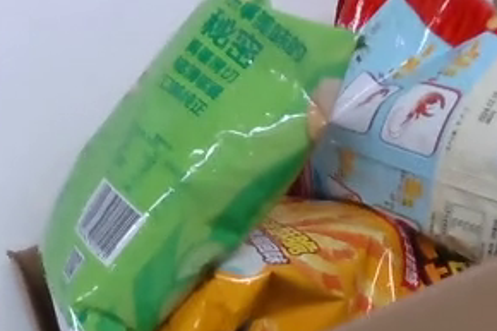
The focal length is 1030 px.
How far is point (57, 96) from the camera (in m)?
0.61
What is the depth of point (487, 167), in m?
0.51
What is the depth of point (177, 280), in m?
0.48
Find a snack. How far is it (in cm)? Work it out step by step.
Position in the image: (194, 156)
Opposite edges: (59, 323), (304, 21)
Span in pixels = √((304 − 59)² + (323 − 21)²) = 389 px
True span ≈ 17.8 cm
Distance = focal length × true span ÷ span in pixels = 1030 × 17.8 ÷ 389 = 47.1 cm
